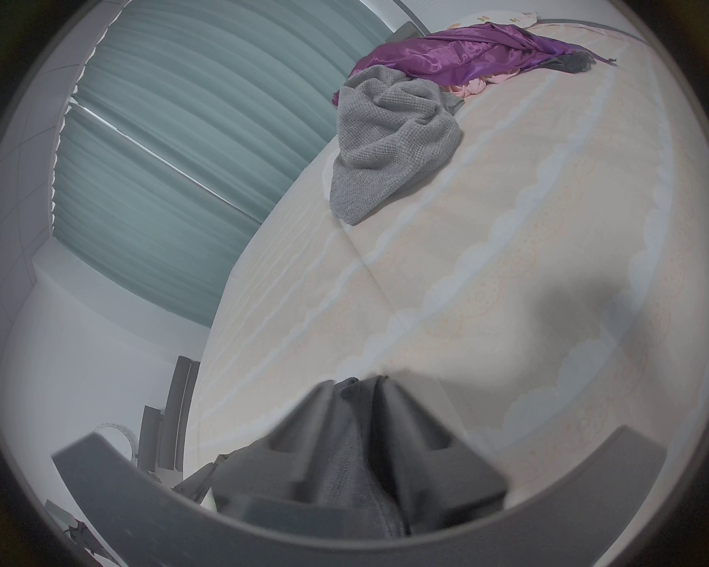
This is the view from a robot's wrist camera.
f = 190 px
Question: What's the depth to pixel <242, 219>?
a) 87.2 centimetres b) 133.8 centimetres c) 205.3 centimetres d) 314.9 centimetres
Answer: b) 133.8 centimetres

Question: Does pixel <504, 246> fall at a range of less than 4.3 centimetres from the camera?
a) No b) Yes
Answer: a) No

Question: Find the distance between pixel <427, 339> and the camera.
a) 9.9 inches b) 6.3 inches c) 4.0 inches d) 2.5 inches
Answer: c) 4.0 inches

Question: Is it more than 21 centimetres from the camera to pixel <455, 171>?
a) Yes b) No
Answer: b) No

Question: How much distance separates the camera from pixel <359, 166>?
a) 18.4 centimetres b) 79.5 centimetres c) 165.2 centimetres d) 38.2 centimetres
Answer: a) 18.4 centimetres

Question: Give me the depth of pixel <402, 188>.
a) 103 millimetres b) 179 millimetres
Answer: b) 179 millimetres

